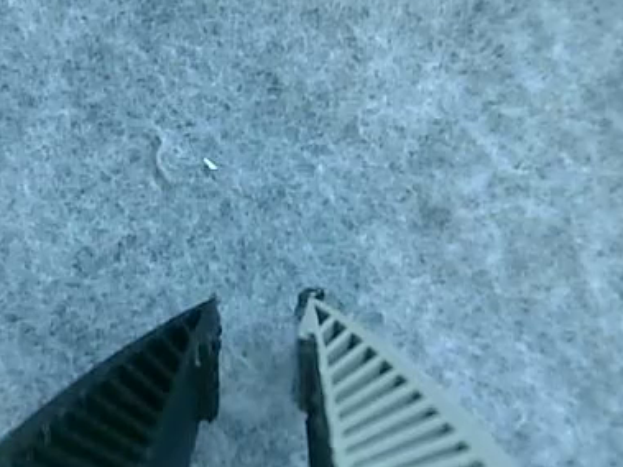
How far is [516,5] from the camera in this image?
137 millimetres

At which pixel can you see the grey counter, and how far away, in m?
[217, 13], 0.141 m

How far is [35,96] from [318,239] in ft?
0.20

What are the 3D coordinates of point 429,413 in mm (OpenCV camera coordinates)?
(15, 23, 99)

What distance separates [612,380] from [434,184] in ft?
0.14

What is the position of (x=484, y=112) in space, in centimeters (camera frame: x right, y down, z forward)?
(3.1, -2.2, 13.6)

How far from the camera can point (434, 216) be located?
0.14 metres

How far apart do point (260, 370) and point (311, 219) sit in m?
0.03

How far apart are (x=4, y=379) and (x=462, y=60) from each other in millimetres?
104

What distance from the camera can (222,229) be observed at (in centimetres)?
13.7

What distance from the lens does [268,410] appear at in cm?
13.3

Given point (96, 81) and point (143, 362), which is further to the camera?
point (96, 81)

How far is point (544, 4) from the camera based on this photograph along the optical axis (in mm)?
137

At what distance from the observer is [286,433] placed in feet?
0.43

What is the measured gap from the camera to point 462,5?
138 mm

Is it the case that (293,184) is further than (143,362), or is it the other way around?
(293,184)

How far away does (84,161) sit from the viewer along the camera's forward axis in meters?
0.14
